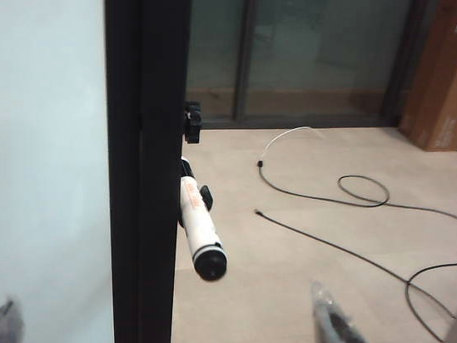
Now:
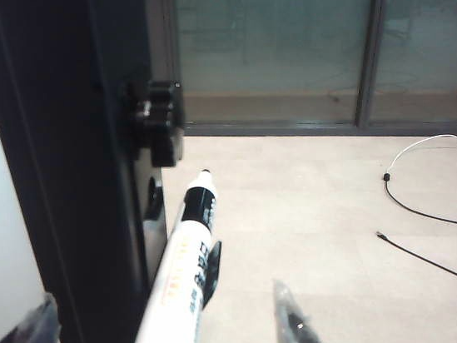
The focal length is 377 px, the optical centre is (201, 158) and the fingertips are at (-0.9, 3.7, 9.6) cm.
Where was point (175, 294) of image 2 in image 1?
[198, 206]
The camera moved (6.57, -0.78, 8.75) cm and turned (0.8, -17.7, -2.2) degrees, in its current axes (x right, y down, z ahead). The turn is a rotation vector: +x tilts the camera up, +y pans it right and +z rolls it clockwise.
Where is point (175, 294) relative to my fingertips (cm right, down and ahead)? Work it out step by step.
In image 1: (198, 206)
Lens distortion: small
Without the rotation = (198, 206) rotated by (-0.8, 17.7, 2.2) degrees = (316, 216)
Disparity in x = 316 - 175 = 141 px
Pixels from centre = 316 - 201 = 115 px
Depth = (focal length × move right - pixels from centre × move ahead) / disparity = (377 × 6.57 - 115 × 8.75) / 141 = (2476.89 - 1006.25) / 141 = 1470.64 / 141 = 10.4 cm
Right of the camera = (x - centre x) × depth / focal length = (175 - 201) × 10.4 / 377 = -0.7 cm
Down from the camera = (y - centre y) × depth / focal length = (294 - 158) × 10.4 / 377 = 3.8 cm
From the fingertips = (right, down, depth) - fingertips = (-0.7, 3.8, 10.4) - (-0.9, 3.7, 9.6) = (0.2, 0.1, 0.8) cm
If I closed now, would that point be between the fingertips? maybe
